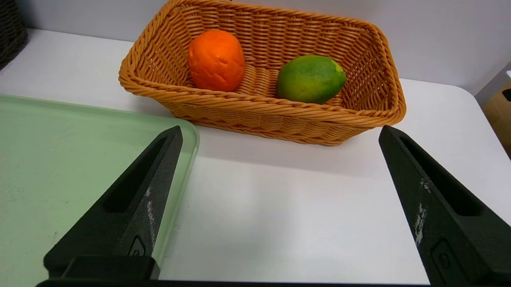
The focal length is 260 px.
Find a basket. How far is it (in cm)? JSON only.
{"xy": [281, 34], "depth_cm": 37.7}
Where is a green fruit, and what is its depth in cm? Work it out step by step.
Position in the image: (311, 80)
Opposite edges: (278, 74), (344, 83)
Size in the image = sqrt((344 - 278)**2 + (83 - 74)**2) = 67 px
True size ~ 8.2 cm
Distance = focal length * true size / size in the image = 260 * 8.2 / 67 = 31.8 cm
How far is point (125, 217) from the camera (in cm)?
7.2
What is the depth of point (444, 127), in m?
0.386
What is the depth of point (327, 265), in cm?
25.1
